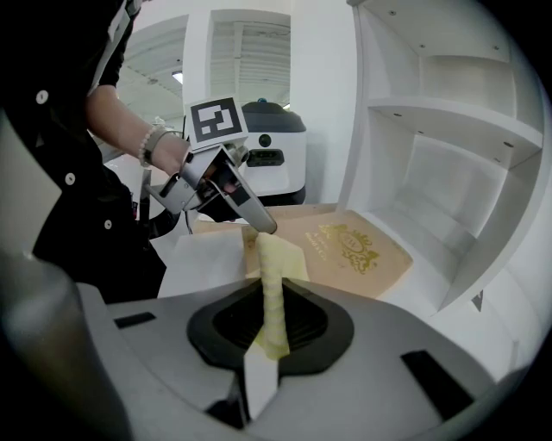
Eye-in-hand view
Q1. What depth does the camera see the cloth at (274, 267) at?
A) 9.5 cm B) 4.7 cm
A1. A

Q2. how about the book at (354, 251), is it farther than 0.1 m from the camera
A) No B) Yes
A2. B

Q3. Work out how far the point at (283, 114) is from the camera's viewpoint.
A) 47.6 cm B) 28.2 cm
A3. A

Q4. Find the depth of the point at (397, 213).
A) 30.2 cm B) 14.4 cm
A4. A

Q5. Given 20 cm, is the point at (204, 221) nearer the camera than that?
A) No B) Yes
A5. A

